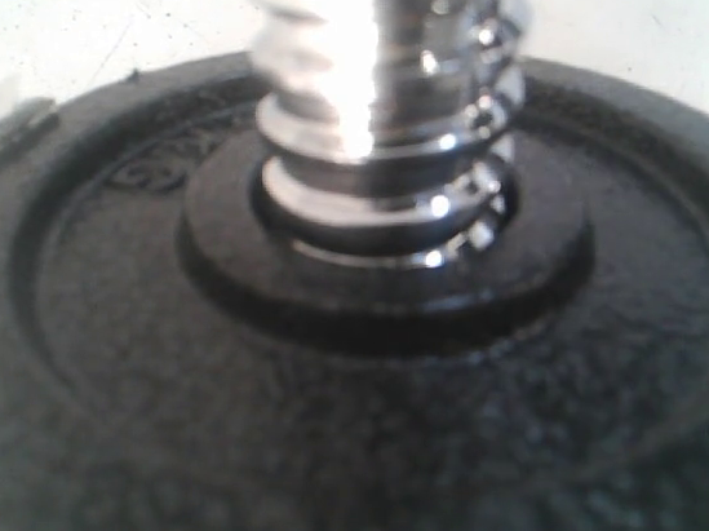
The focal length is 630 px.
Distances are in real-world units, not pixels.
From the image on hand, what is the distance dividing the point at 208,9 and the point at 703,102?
0.542ft

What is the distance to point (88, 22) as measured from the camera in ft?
0.546

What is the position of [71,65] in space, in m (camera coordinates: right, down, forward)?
(-0.074, -0.053, 0.167)

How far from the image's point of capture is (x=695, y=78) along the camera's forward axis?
0.212m

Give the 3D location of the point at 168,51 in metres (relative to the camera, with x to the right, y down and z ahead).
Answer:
(-0.051, -0.058, 0.172)

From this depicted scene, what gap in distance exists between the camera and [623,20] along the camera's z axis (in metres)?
0.203

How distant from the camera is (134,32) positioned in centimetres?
17.0

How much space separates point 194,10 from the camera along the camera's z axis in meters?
0.172

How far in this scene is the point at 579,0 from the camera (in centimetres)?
19.9

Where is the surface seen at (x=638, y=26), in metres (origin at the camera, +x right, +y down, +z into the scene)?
(0.093, -0.078, 0.205)

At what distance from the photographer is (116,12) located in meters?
0.168

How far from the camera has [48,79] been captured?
0.545 feet

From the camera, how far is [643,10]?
20.4 centimetres
